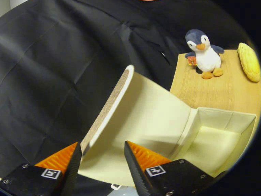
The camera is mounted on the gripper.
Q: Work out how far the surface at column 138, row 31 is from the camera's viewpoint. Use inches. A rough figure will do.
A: 28
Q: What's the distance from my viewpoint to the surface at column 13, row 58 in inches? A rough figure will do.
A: 13
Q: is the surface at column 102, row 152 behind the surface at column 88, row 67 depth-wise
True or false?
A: false
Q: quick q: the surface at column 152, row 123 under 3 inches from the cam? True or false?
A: false
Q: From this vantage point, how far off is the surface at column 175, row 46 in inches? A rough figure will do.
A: 31
